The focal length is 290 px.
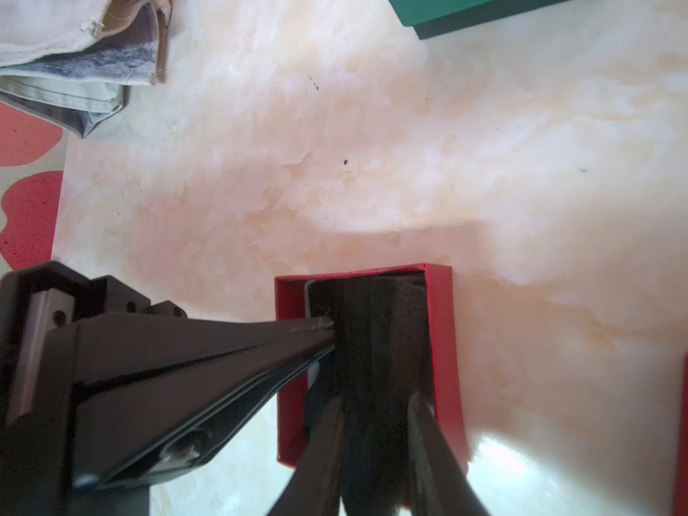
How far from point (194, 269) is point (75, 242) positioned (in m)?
0.297

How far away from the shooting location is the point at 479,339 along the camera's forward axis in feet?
0.390

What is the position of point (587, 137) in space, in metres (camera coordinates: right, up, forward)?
(0.093, 0.043, 0.100)

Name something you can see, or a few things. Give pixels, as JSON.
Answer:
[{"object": "foam insert", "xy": [382, 322]}, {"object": "open red box", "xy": [442, 313]}]

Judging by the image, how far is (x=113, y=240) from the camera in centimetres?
35.8

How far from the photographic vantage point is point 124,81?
0.300m

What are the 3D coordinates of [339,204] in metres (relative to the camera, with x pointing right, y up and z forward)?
(-0.001, 0.029, 0.167)

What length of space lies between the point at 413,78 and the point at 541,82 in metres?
0.060

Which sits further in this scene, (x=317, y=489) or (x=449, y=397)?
(x=449, y=397)

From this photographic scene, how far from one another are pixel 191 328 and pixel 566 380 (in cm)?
13.4

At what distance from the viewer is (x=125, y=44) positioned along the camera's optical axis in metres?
0.292

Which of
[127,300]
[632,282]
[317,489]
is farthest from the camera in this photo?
[127,300]

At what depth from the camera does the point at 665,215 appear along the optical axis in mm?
86

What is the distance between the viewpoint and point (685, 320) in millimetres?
83

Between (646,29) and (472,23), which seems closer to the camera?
(646,29)

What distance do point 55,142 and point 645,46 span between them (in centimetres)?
72.4

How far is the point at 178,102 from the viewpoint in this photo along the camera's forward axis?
0.950 ft

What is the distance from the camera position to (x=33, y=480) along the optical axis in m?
0.073
